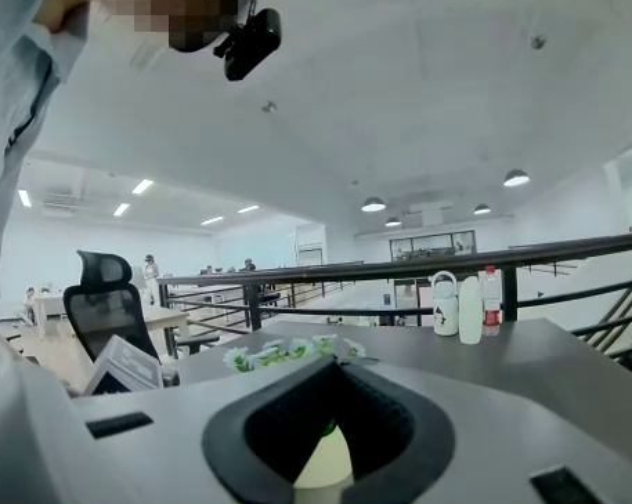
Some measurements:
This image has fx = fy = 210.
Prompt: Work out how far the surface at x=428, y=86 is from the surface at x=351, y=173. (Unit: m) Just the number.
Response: 2.93

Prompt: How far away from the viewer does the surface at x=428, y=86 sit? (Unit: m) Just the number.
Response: 2.41

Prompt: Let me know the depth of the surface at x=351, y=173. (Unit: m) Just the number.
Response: 5.20

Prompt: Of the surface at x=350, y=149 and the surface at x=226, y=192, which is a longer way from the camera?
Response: surface at x=350, y=149

